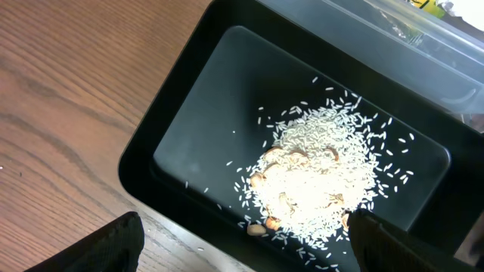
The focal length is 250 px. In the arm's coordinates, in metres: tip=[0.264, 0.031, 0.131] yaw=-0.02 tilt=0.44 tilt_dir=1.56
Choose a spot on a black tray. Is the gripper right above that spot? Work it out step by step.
Black tray: pixel (252, 60)
Going straight down, the gripper lands at: (243, 170)
Error right in the picture ~ 0.008 m
Error up in the picture ~ 0.104 m
Picture right, in the arm's axes = (cos(yaw), sin(yaw)) = (cos(-0.02), sin(-0.02)) = (1.000, -0.020)
Picture up, in the arm's axes = (-sin(yaw), cos(yaw)) = (0.020, 1.000)
Move = error right * picture right + error up * picture up = 0.008 * (1.000, -0.020) + 0.104 * (0.020, 1.000) = (0.010, 0.104) m
New position = tip + move = (0.264, 0.031) + (0.010, 0.104) = (0.274, 0.135) m
Length of the move = sqrt(0.010**2 + 0.104**2) = 0.104 m
Lined up (within 0.02 m)? 0.104 >= 0.02, so no
